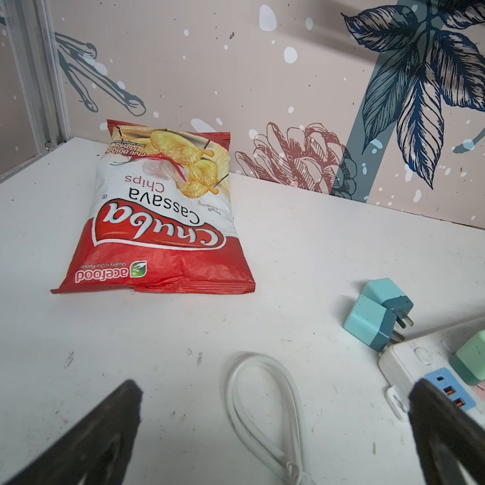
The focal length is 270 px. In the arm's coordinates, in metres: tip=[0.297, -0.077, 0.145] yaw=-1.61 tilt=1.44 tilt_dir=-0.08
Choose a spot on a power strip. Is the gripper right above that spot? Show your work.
Power strip: pixel (411, 359)
Going straight down, the gripper lands: below the picture
Offset right in the picture ≈ 0.162 m
Offset up in the picture ≈ 0.099 m
Picture right, in the arm's axes = (cos(yaw), sin(yaw)) = (cos(-1.61), sin(-1.61)) = (-0.039, -0.999)
Picture up, in the arm's axes = (-sin(yaw), cos(yaw)) = (0.999, -0.039)
Move = offset right × picture right + offset up × picture up = 0.162 × (-0.039, -0.999) + 0.099 × (0.999, -0.039) = (0.093, -0.166) m
New position = tip + move = (0.297, -0.077) + (0.093, -0.166) = (0.390, -0.243) m
Length of the move = √(0.093² + (-0.166)²) = 0.190 m
Lined up (within 0.02 m)? 0.190 ≥ 0.02, so no
